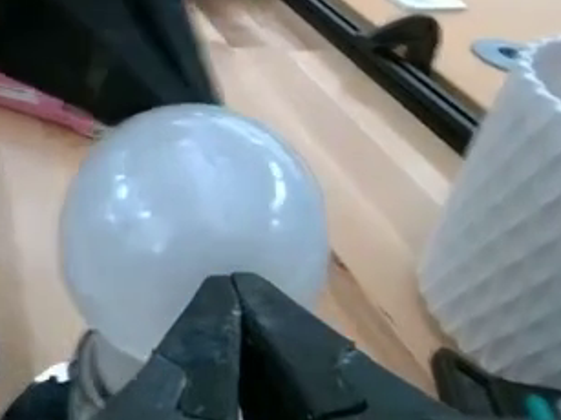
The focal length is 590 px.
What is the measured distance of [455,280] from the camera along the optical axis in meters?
0.278

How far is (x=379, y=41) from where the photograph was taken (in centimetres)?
50.1

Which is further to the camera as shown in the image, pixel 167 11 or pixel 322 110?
pixel 322 110

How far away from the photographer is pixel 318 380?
0.228 feet

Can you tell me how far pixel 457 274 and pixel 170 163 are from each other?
0.188 meters

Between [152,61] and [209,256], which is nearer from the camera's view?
[209,256]

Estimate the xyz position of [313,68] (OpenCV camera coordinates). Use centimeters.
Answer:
(2.4, -11.5, 49.7)

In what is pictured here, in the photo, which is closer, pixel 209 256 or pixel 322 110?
pixel 209 256

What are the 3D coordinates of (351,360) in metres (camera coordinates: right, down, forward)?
(0.008, 0.018, 0.074)

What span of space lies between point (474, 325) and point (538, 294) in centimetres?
3.5

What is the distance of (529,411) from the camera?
0.233 m

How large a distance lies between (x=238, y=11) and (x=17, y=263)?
1.237 ft

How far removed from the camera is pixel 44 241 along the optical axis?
11.07 inches

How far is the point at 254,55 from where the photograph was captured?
1.628 feet

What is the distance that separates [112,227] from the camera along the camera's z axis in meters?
0.118

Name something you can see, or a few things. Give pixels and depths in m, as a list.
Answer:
- globe (190, 221): 0.117 m

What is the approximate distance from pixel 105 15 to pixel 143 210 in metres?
0.054

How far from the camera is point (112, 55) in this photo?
5.54 inches
